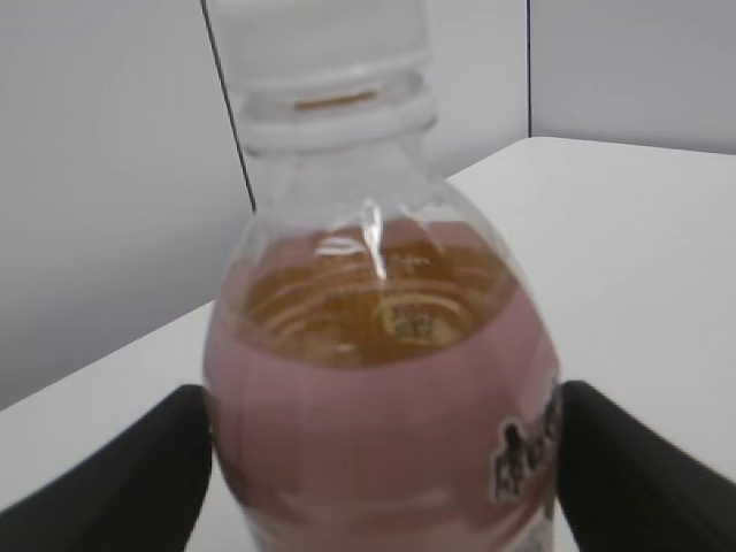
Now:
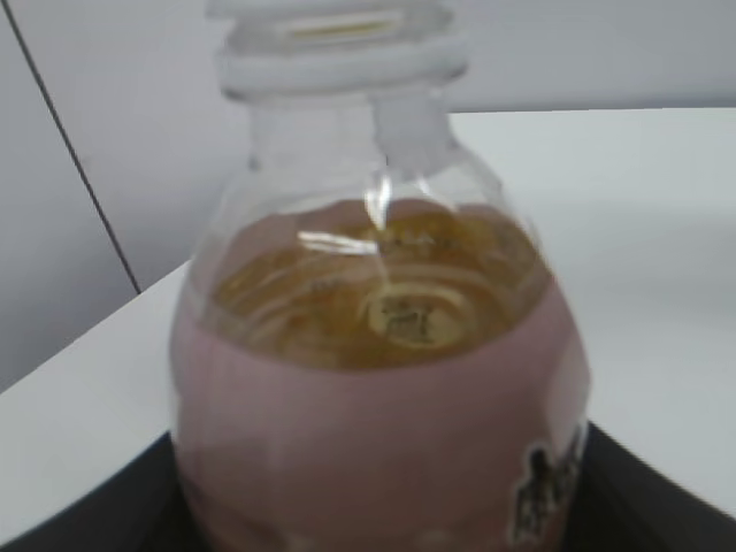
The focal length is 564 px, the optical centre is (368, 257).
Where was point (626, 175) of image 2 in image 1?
out of view
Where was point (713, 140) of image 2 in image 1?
out of view
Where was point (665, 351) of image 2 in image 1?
out of view
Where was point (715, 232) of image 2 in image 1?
out of view
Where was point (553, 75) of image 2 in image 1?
[712, 111]
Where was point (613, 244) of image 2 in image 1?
out of view
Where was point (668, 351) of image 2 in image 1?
out of view
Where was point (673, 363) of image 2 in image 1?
out of view
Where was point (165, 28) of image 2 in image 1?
[333, 20]
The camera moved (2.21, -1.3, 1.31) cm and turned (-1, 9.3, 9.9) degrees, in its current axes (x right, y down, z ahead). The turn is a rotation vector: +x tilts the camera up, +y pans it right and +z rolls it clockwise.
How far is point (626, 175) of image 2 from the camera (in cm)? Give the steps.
In image 1: out of view, so can't triangulate
Depth by eye ≈ 44.2 cm
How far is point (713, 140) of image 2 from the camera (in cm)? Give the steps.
In image 1: out of view, so can't triangulate
Depth by eye ≈ 45.8 cm
